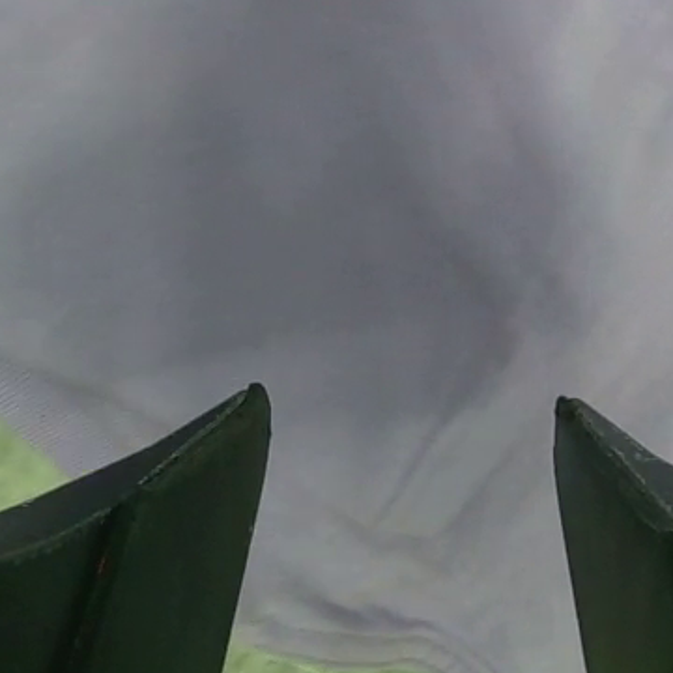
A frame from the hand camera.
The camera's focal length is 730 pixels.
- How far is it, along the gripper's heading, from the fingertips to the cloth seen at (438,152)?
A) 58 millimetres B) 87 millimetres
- A
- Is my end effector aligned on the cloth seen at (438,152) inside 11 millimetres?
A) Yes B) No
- B
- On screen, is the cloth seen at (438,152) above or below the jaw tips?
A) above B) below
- A
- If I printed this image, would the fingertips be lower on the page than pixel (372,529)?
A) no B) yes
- A
